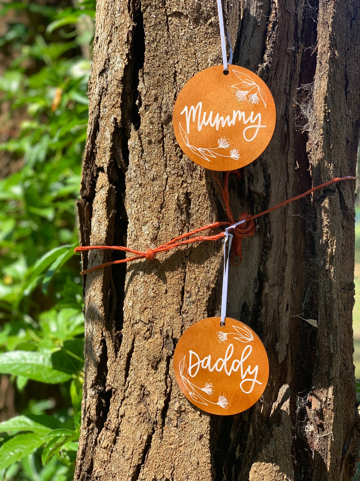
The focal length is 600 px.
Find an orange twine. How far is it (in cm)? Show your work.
Location: (183, 240)
Edges: (82, 272), (354, 178)
Apparent size = √((354 - 82)² + (272 - 178)²) = 288 px
Actual size ≈ 25.3 cm
Depth = focal length · actual size / apparent size = 600 · 25.3 / 288 = 52.7 cm
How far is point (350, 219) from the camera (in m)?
0.58
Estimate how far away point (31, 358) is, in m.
0.76
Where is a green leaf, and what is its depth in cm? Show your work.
Location: (43, 265)
Edges: (22, 289), (66, 244)
Apparent size = √((66 - 22)² + (289 - 244)²) = 63 px
Actual size ≈ 8.0 cm
Depth = focal length · actual size / apparent size = 600 · 8.0 / 63 = 76.2 cm
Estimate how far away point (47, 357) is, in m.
0.77
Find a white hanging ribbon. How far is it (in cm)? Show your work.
Location: (227, 270)
Edges: (221, 325), (231, 225)
Apparent size = √((231 - 221)² + (325 - 225)²) = 100 px
Actual size ≈ 8.6 cm
Depth = focal length · actual size / apparent size = 600 · 8.6 / 100 = 51.6 cm
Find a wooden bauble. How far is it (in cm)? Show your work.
Location: (225, 117)
Edges: (196, 163), (252, 72)
Apparent size = √((252 - 196)² + (163 - 72)²) = 107 px
Actual size ≈ 9.0 cm
Depth = focal length · actual size / apparent size = 600 · 9.0 / 107 = 50.5 cm
